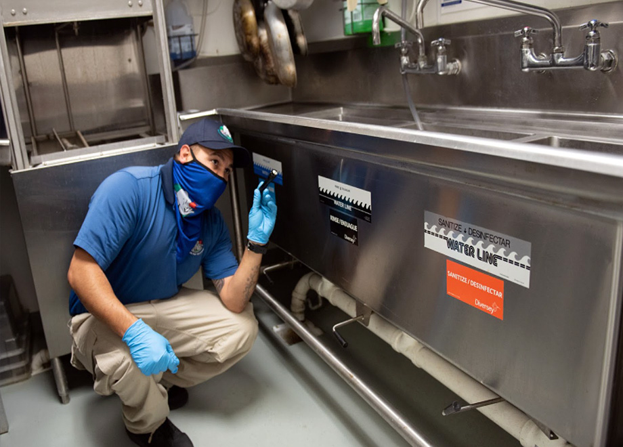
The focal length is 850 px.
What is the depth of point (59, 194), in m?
2.948
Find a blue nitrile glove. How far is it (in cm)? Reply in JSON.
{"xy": [262, 215], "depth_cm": 291.0}
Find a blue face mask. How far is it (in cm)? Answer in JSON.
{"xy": [193, 202], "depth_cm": 275.8}
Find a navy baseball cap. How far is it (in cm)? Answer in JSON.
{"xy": [214, 139], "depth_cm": 272.7}
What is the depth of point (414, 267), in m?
2.492
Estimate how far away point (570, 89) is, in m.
2.634
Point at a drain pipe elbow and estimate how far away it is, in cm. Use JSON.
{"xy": [301, 294], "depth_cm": 335.0}
